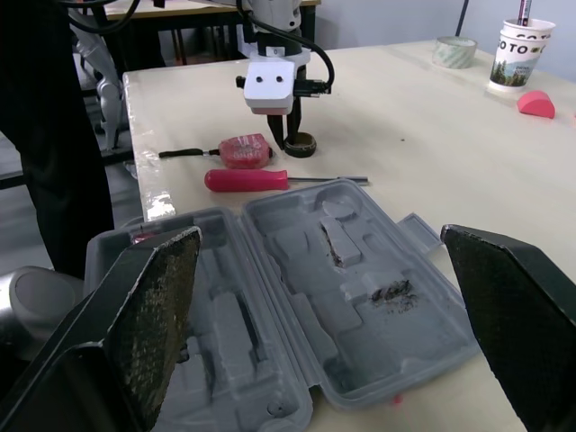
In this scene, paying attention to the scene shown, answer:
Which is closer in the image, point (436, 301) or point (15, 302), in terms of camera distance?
point (436, 301)

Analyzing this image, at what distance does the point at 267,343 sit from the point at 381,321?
82 millimetres

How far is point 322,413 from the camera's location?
202 mm

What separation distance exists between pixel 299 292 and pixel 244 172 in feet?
0.519

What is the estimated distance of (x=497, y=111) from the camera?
20.27 inches

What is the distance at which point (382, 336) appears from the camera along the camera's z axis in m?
0.237

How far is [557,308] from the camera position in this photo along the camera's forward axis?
59 millimetres

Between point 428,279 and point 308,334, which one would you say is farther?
point 428,279

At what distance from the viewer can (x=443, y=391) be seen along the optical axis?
21.0 cm

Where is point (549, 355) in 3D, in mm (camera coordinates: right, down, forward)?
(47, 25, 61)

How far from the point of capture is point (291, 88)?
324 mm

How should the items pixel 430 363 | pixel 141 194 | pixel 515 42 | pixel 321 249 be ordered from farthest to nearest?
pixel 515 42
pixel 141 194
pixel 321 249
pixel 430 363

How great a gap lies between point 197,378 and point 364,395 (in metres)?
0.099

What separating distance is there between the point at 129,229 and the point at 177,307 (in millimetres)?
245

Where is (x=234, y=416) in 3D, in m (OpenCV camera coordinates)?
(-0.030, 0.115, 0.198)

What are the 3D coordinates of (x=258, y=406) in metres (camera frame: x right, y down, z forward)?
(-0.017, 0.111, 0.201)

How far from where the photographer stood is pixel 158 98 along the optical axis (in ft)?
1.905

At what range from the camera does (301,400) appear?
19.2 cm

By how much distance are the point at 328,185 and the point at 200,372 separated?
0.676ft

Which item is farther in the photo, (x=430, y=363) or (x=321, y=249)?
(x=321, y=249)

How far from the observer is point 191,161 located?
425mm

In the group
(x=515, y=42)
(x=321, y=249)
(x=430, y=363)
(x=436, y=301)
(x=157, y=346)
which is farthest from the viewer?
(x=515, y=42)

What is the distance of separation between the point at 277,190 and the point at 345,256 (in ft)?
0.399
